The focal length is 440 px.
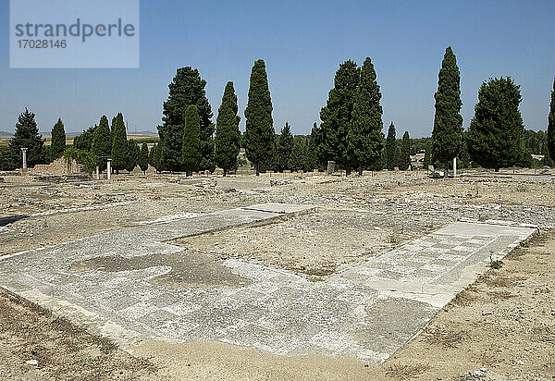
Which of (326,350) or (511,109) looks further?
(511,109)

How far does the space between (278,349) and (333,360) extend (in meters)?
0.52

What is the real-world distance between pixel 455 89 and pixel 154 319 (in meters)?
27.6

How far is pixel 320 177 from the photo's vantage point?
27266 millimetres

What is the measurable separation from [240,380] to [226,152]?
1091 inches

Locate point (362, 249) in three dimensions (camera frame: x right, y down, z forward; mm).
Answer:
(1553, 1078, 8055)

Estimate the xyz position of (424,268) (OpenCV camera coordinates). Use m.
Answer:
(2.18, 1.16, 6.52)

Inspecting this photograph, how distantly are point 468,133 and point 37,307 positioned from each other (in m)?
30.3

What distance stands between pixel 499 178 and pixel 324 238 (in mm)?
19806

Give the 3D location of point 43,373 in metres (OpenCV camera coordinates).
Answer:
(-1.90, 1.49, 3.57)

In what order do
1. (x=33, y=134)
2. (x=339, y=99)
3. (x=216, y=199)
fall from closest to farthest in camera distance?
1. (x=216, y=199)
2. (x=339, y=99)
3. (x=33, y=134)

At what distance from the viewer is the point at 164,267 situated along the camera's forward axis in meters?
6.72

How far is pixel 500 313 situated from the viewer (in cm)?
481

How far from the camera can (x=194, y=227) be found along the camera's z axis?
10.1m

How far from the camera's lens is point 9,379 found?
3438 millimetres

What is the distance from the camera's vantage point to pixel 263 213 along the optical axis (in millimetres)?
12359

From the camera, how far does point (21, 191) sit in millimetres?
19125

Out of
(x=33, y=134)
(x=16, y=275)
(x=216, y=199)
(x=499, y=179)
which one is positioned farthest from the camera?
(x=33, y=134)

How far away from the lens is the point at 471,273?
6215mm

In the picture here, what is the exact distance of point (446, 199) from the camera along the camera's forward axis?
53.0 ft

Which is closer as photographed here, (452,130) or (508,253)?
(508,253)

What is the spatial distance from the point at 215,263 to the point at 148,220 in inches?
200
